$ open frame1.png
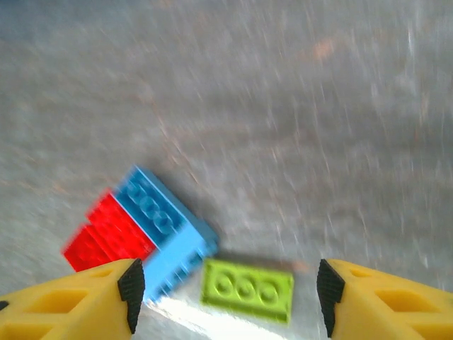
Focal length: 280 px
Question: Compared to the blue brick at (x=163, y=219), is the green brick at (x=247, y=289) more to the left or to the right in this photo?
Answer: right

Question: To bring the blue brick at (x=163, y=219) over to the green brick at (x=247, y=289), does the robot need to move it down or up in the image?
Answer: down

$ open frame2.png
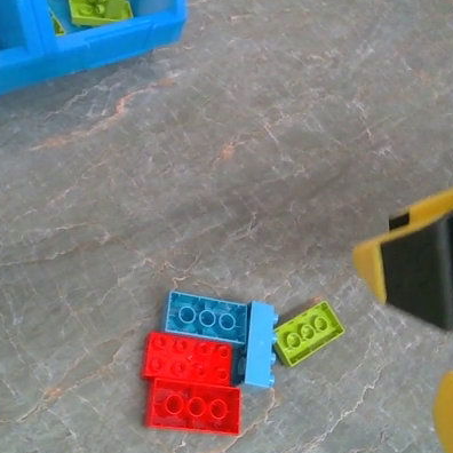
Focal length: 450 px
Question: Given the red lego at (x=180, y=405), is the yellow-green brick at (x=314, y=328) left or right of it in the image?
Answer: right

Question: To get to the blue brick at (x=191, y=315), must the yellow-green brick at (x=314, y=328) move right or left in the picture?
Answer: left

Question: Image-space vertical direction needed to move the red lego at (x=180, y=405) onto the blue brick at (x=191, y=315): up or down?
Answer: up

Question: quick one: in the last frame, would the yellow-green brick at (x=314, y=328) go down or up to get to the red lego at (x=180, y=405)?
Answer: down

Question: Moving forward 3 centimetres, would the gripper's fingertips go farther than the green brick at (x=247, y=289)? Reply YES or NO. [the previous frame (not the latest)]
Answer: NO

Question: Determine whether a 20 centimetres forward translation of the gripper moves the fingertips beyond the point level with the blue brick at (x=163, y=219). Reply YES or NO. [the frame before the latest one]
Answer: YES

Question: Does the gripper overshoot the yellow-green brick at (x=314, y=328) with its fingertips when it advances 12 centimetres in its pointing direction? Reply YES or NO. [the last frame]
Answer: NO

